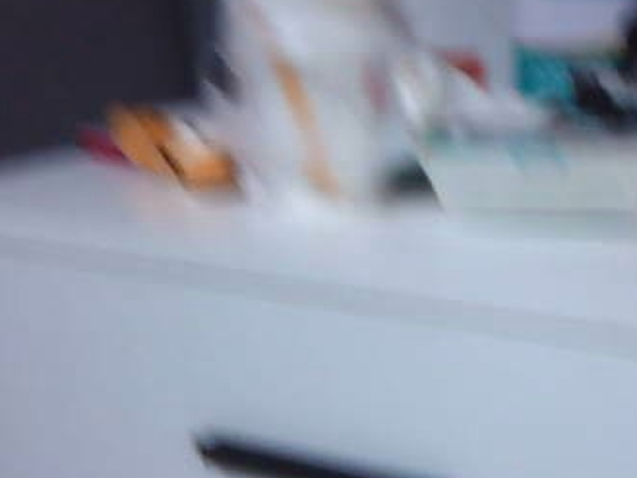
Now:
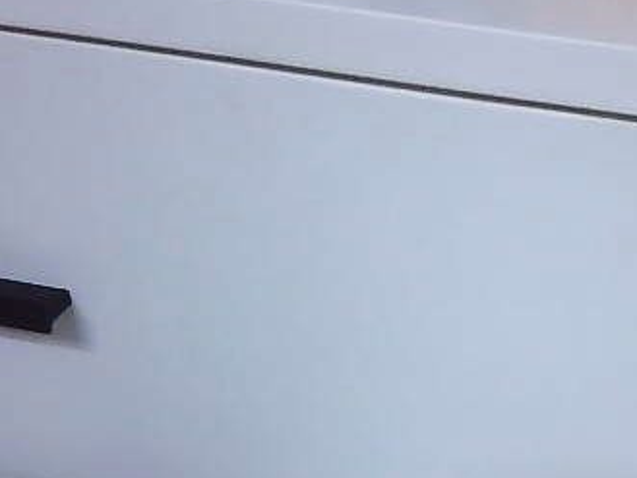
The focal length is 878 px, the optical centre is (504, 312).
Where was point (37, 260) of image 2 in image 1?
[438, 469]
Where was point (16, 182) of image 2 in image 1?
[435, 416]
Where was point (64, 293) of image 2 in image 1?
out of view
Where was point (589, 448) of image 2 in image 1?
out of view
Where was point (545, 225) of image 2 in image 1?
out of view
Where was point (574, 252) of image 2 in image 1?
out of view
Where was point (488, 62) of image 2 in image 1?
out of view
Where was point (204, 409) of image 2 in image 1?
out of view
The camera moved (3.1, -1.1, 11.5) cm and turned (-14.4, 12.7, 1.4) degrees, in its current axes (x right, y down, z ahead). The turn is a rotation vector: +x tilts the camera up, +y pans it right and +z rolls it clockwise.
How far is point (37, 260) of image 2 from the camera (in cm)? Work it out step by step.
Match in image 1: (438, 469)
Lens distortion: small
Corrected for the turn = (438, 469) rotated by (14.4, -12.7, -1.4) degrees = (238, 252)
Shift in x = 238 − 37 = 201 px
Pixels from centre = 238 − 504 = -266 px
Depth = (focal length × move right − pixels from centre × move ahead) ÷ shift = (878 × 3.1 − (-266) × 11.5) ÷ 201 = (2721.8 − (-3059)) ÷ 201 = 5780.8 ÷ 201 = 28.8 cm
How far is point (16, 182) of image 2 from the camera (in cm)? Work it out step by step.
Match in image 1: (435, 416)
Lens distortion: small
Corrected for the turn = (435, 416) rotated by (14.4, -12.7, -1.4) degrees = (231, 197)
Shift in x = 231 − 16 = 215 px
Pixels from centre = 231 − 504 = -273 px
Depth = (focal length × move right − pixels from centre × move ahead) ÷ shift = (878 × 3.1 − (-273) × 11.5) ÷ 215 = (2721.8 − (-3139.5)) ÷ 215 = 5861.3 ÷ 215 = 27.3 cm
